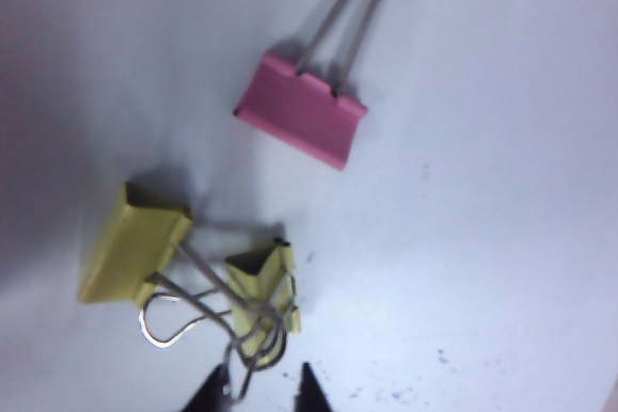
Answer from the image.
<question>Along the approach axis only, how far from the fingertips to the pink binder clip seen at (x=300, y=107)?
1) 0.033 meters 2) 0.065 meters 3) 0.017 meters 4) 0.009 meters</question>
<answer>1) 0.033 meters</answer>
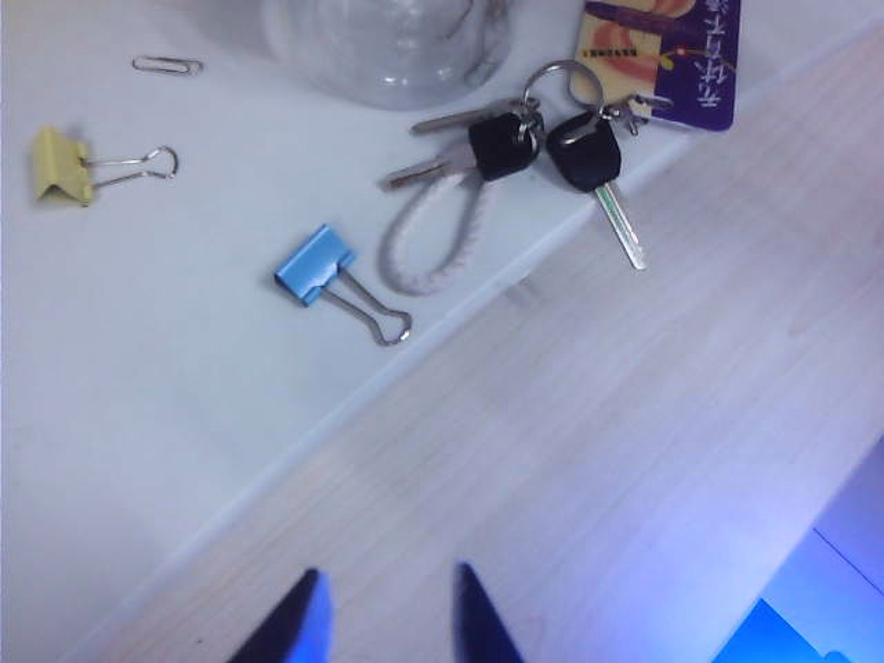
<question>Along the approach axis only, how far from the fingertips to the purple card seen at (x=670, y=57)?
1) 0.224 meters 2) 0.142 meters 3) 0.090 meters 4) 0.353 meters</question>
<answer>1) 0.224 meters</answer>
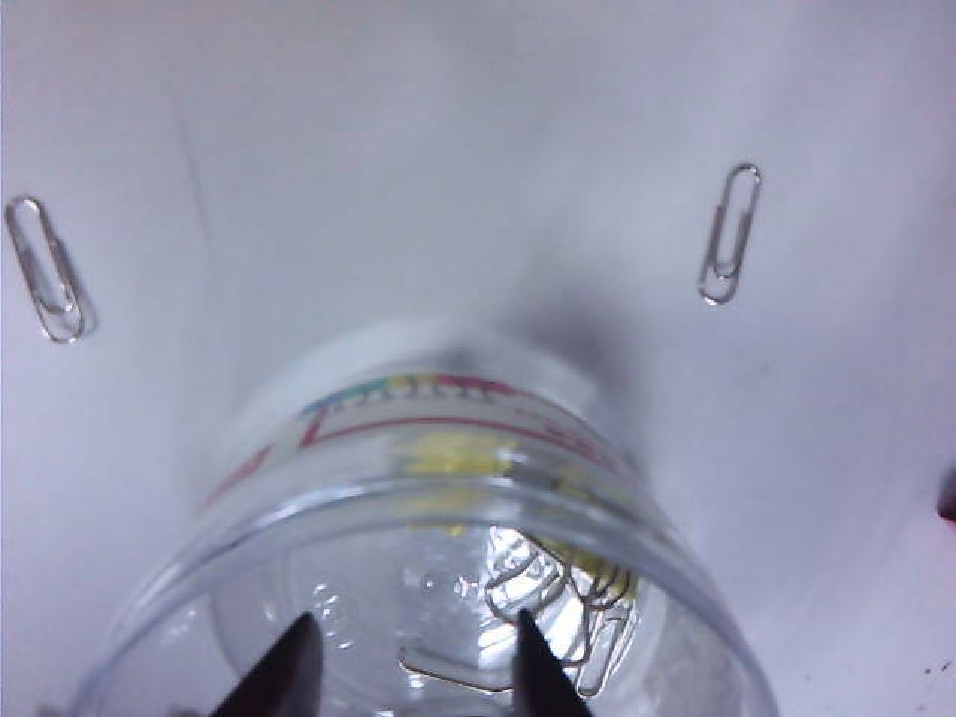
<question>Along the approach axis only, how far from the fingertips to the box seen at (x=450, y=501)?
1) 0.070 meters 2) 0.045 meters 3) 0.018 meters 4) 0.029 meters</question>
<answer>2) 0.045 meters</answer>
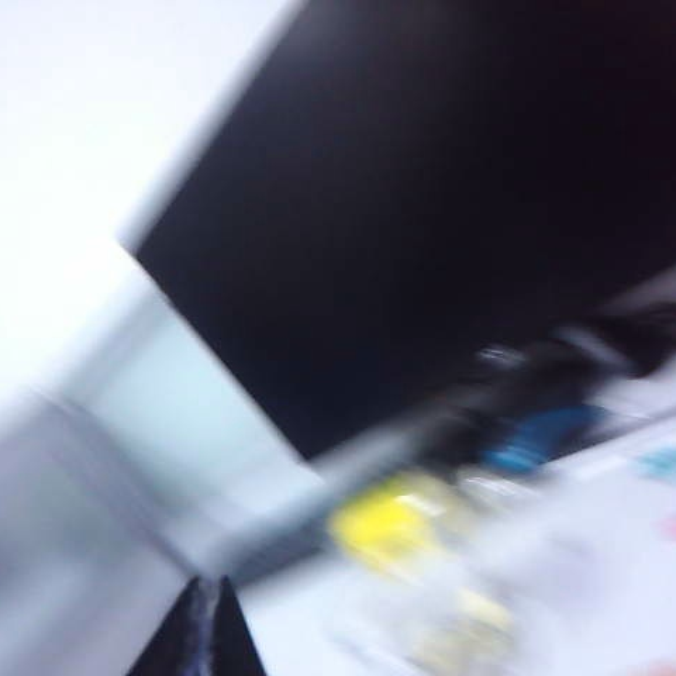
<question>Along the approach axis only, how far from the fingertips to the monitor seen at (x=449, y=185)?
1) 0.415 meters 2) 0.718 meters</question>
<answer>1) 0.415 meters</answer>
